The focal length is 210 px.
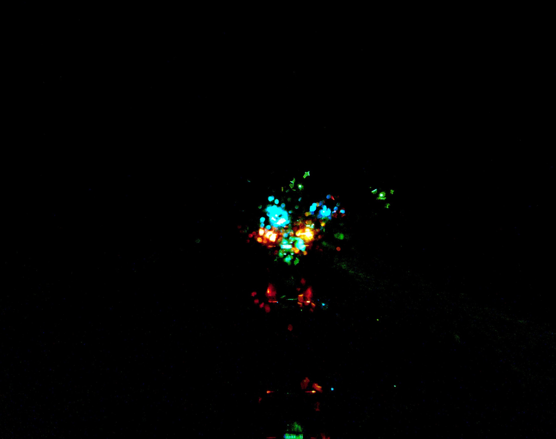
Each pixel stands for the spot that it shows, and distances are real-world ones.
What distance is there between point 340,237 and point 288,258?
7159 mm

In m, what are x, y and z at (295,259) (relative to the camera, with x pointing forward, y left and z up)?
(7.89, -0.52, -1.54)

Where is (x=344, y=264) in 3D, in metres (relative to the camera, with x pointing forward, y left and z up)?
(6.68, -2.00, -1.45)

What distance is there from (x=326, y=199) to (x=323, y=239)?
11.4m

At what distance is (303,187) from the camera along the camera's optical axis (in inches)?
1895

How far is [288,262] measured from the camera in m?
7.25

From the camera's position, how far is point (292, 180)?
49.6 m

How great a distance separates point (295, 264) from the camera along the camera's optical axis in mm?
7249

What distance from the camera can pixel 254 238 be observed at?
1946 centimetres

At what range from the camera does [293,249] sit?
7.31 meters

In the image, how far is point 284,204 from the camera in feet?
160

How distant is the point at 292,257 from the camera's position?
7288mm

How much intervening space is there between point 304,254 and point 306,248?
244 mm

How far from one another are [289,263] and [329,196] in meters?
19.3

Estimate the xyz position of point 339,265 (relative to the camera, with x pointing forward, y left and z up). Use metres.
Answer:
(6.57, -1.82, -1.47)

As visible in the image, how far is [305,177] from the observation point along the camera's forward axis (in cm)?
5023
